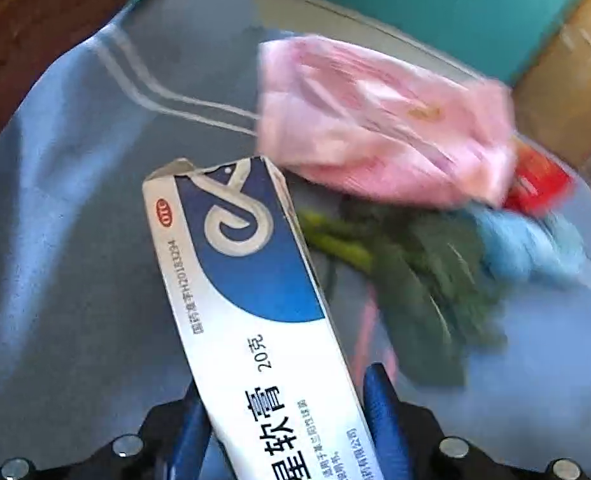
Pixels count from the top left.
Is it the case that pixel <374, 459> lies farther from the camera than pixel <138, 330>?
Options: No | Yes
No
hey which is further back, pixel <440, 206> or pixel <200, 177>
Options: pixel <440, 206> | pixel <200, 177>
pixel <440, 206>
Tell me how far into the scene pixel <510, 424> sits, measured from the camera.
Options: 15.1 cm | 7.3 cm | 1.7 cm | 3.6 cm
15.1 cm
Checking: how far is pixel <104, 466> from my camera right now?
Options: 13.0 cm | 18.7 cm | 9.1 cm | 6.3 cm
6.3 cm
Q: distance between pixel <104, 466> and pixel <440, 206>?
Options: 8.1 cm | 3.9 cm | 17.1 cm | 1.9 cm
17.1 cm
